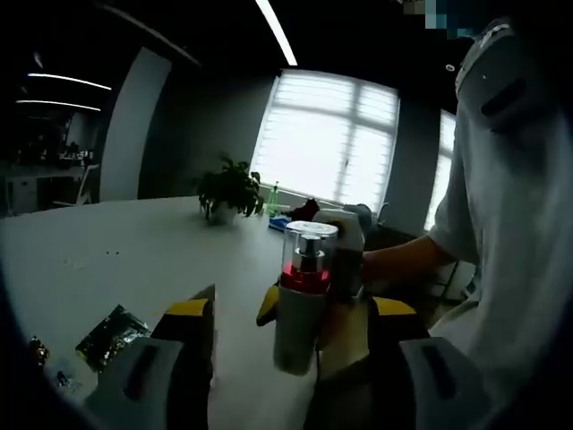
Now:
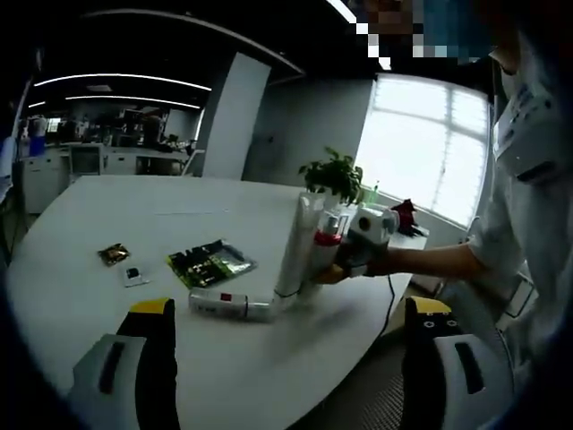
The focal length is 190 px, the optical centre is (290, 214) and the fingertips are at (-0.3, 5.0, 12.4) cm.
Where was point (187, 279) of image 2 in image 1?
[106, 375]
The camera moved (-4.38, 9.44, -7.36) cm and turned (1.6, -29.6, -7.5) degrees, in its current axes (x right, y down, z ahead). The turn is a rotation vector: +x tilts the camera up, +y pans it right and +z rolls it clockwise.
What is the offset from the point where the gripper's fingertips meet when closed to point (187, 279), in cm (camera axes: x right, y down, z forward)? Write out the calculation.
Same point in image 1: (106, 375)
Lens distortion: too large to triangulate
Estimated depth ≈ 27.6 cm
Right of the camera ≈ -17.5 cm
Down from the camera ≈ 11.0 cm
Offset = (right, down, depth) - fingertips = (-17.5, 11.0, 27.6) - (-0.3, 5.0, 12.4) = (-17.2, 6.0, 15.2) cm
Is that point where the fingertips would close? no
